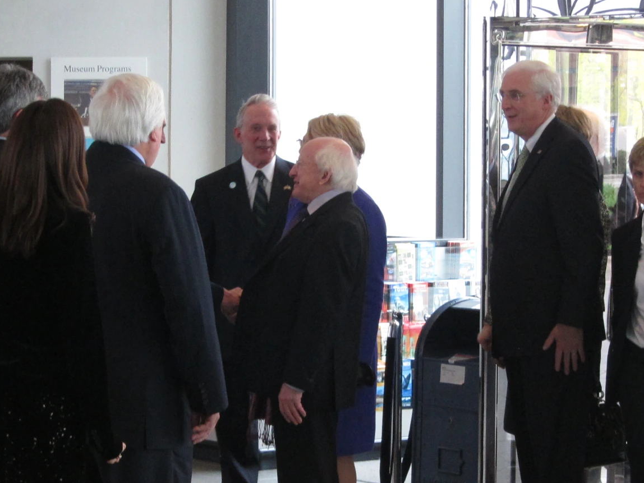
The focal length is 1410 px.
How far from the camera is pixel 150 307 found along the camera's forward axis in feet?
11.2

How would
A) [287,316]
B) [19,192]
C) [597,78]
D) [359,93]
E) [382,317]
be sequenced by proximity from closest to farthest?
[19,192] < [287,316] < [597,78] < [382,317] < [359,93]

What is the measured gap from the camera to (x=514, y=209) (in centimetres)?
484

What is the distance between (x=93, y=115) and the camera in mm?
3538

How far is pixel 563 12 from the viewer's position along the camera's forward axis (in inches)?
219

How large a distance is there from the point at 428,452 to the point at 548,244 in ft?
5.42

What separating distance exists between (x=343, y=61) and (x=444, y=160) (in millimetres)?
1199

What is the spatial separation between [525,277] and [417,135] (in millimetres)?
5056

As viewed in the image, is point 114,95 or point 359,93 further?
point 359,93

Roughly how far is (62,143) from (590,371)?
2292 mm

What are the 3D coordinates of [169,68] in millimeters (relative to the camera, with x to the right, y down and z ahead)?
(-1135, -1288, 10496)

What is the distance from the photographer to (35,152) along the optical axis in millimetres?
3148

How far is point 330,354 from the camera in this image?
4.38 m

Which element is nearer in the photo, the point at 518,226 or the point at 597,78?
the point at 518,226

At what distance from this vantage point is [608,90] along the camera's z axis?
579 cm

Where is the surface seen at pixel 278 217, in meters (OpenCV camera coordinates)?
(-0.16, -0.09, 5.29)

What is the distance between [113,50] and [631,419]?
21.6ft

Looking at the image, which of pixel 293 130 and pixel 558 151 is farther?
pixel 293 130

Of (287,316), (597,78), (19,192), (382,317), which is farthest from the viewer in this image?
(382,317)

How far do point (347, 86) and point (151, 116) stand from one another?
6703 mm

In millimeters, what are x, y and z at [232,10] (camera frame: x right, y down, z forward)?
(-667, -1717, 10496)

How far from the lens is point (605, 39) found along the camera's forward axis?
18.5 ft

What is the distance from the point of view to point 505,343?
484 cm
